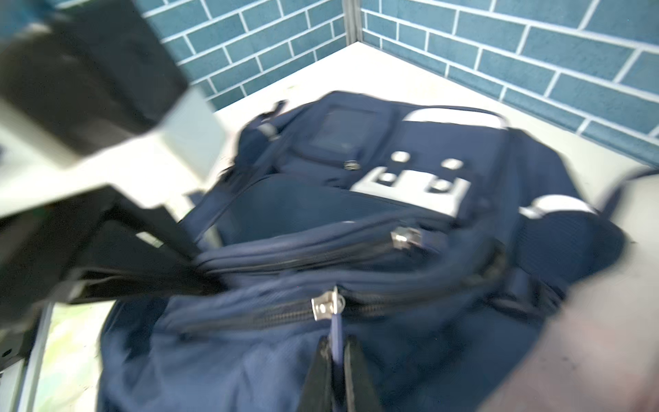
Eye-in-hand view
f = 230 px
Can you tell how far the surface at (x=498, y=62) is from the camera? (Unit: millimetres) Roughly is fine.
390 mm

For my depth test, please say which of the surface at (x=339, y=122) and the surface at (x=235, y=120) is the farther object.
The surface at (x=235, y=120)

Would the surface at (x=298, y=23) be farther from the viewpoint than the surface at (x=554, y=142)?
Yes

Which sits in front relative to the camera, the surface at (x=408, y=34) or the surface at (x=333, y=133)?
The surface at (x=333, y=133)

Distance between the surface at (x=235, y=120) and the surface at (x=298, y=23) please
(Unit: millimetres) Roughly is fine.
296 mm

In three-dimensional space, how far apart are the surface at (x=333, y=133) and the surface at (x=554, y=142)? (Unit: millimetres) Roughly is fine.
306 mm

